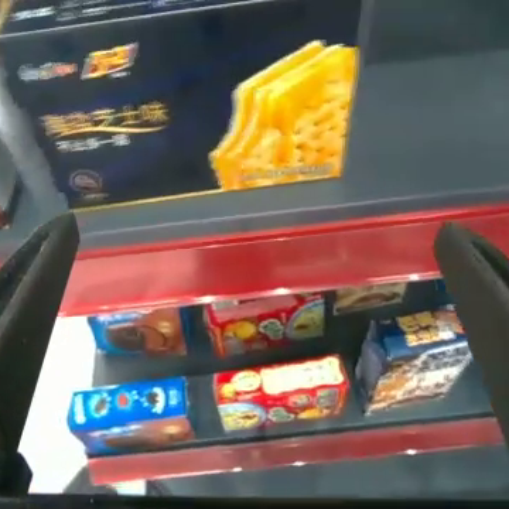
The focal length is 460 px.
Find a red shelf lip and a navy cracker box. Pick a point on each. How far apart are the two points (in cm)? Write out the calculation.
Red shelf lip: pixel (414, 439), depth ~ 53.7 cm
Navy cracker box: pixel (183, 94), depth ~ 20.5 cm
Gap in the image plane ~ 37.4 cm
Depth gap = 53.7 - 20.5 = 33.2 cm
Straight-line distance = sqrt(gap in the image plane**2 + depth gap**2) = sqrt(37.4**2 + 33.2**2) = 50.0 cm
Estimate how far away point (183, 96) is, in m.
0.20
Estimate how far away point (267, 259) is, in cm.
24.7
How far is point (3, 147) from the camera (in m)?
0.25
